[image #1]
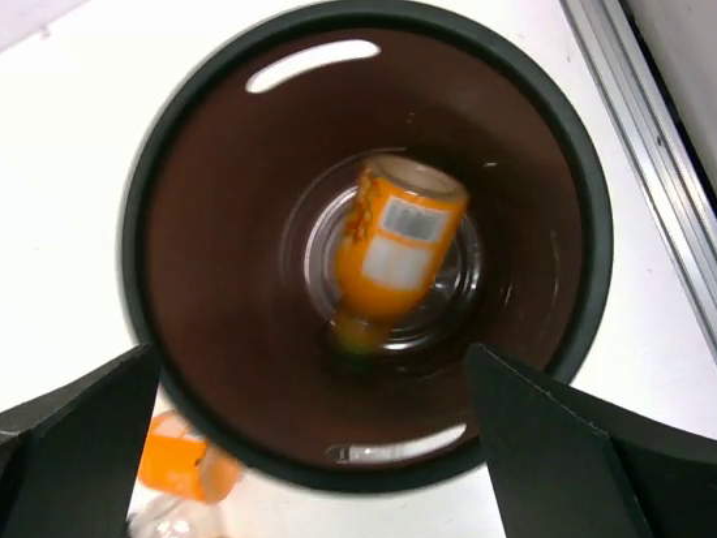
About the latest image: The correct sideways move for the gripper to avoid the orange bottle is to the right.
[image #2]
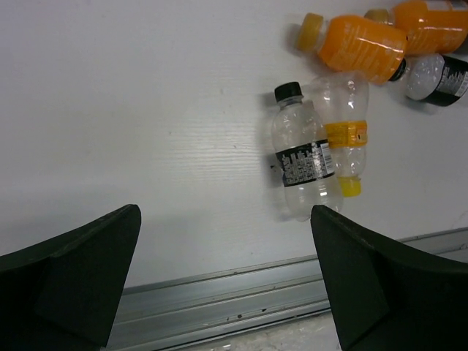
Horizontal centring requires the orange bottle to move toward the left.
